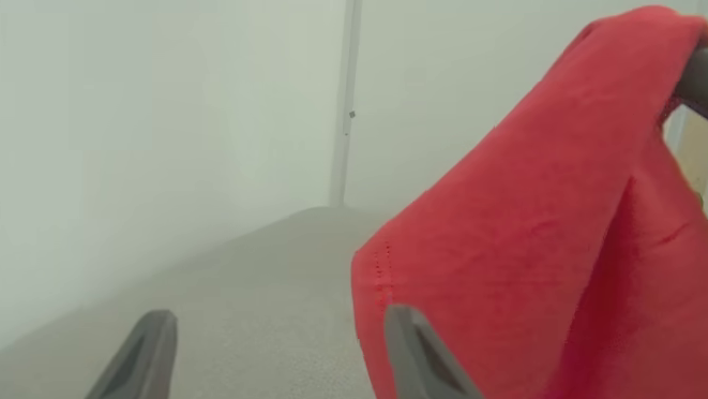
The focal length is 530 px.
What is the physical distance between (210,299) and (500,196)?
518 mm

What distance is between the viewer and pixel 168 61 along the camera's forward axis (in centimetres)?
91.4

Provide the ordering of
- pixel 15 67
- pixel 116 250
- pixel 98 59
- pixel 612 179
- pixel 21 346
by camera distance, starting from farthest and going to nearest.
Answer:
pixel 116 250 > pixel 98 59 > pixel 15 67 > pixel 21 346 > pixel 612 179

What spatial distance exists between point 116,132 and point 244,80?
0.38 meters

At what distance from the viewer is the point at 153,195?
0.93 metres

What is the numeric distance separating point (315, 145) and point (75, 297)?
0.89 meters

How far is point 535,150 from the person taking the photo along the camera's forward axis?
0.18m

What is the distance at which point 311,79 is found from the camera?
4.795 feet

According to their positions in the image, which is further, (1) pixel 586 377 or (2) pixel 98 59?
(2) pixel 98 59

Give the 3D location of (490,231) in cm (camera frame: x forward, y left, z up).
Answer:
(17.9, -4.5, -1.1)

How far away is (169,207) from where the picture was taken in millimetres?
983

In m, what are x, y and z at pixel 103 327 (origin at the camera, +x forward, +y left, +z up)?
(0.539, 0.276, -0.139)

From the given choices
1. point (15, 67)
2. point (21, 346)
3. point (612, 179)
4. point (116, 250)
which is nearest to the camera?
point (612, 179)

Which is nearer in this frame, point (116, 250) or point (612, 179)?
point (612, 179)

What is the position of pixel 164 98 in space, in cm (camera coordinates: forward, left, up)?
(92.0, 32.9, 17.7)

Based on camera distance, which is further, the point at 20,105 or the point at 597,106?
the point at 20,105

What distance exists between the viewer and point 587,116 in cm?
17.7

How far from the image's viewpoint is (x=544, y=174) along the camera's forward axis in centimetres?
17.7

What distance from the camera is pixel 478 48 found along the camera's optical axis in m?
1.38

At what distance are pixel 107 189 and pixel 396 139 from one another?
33.47 inches

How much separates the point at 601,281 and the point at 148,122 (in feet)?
2.77

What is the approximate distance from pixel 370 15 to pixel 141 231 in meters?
0.87

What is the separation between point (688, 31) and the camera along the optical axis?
0.621 feet
